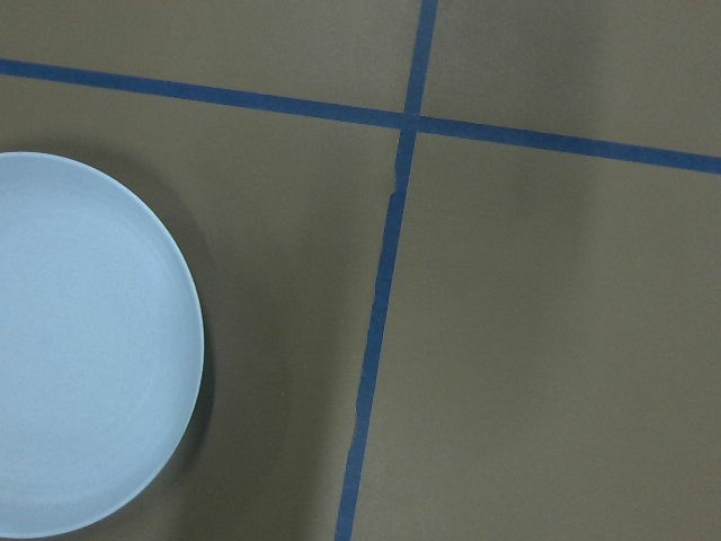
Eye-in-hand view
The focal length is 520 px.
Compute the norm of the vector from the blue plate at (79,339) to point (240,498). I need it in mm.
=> Approx. 143 millimeters
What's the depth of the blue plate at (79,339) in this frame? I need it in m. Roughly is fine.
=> Approx. 0.33 meters
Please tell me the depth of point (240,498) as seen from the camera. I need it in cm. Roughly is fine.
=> Approx. 33 centimeters
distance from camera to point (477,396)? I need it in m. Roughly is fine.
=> Approx. 0.32 meters
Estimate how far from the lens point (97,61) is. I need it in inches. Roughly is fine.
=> Approx. 13 inches
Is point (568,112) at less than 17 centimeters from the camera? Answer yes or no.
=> No
